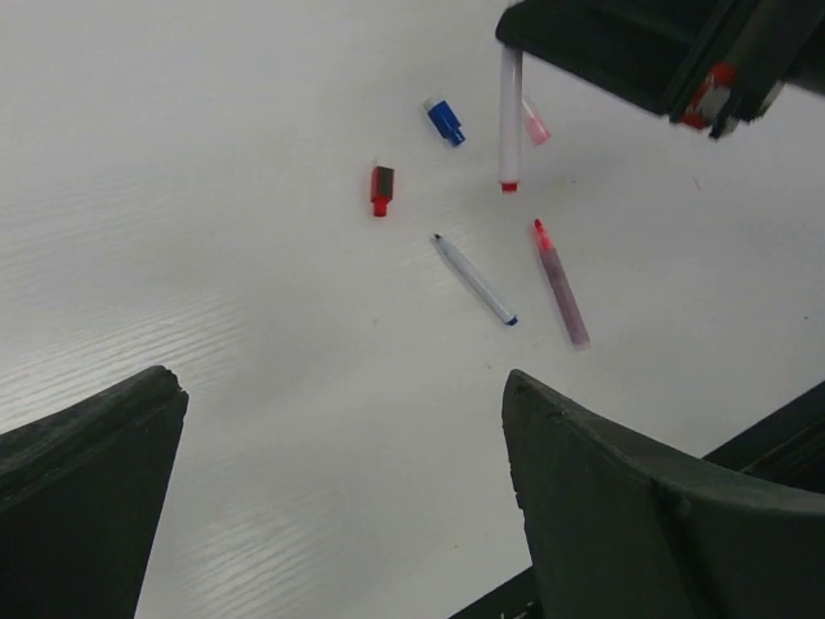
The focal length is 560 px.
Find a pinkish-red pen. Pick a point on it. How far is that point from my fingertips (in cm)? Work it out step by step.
Where the fingertips would meet: pixel (339, 378), depth ≈ 14.9 cm
Pinkish-red pen: pixel (536, 231), depth ≈ 43.1 cm
Ahead = object depth - fingertip depth = 43.1 - 14.9 = 28.2 cm
Right of the fingertips ≈ 14.4 cm
Down from the fingertips ≈ -8.2 cm
Distance = √(ahead² + right² + down²) = √(28.2² + 14.4² + (-8.2)²) = 32.7 cm
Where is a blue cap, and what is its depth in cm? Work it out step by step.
Pixel: (442, 116)
Edges: (431, 99), (460, 143)
Size in the image = √((460 - 431)² + (143 - 99)²) = 53 px
Actual size ≈ 3.9 cm
Distance = focal length × actual size / size in the image = 560 × 3.9 / 53 = 41.2 cm
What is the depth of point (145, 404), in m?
0.123
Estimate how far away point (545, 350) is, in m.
0.416
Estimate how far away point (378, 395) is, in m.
0.367
